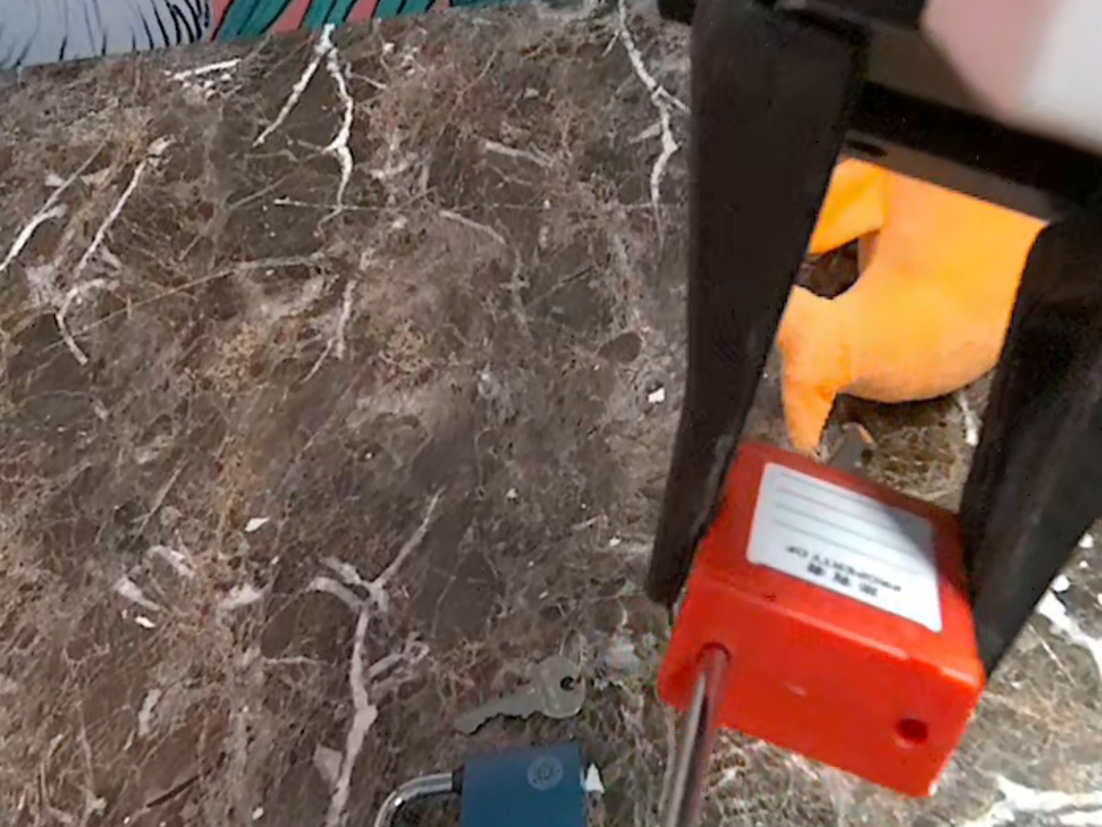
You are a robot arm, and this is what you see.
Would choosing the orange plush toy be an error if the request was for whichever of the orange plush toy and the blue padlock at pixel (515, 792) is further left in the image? yes
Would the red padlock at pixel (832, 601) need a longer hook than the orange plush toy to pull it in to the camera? no
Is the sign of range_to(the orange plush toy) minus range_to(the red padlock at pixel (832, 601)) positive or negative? positive
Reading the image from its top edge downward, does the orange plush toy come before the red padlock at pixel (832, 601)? yes
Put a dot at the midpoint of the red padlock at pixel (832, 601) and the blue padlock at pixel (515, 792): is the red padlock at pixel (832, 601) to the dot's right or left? right
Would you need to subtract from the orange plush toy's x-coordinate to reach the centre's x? yes
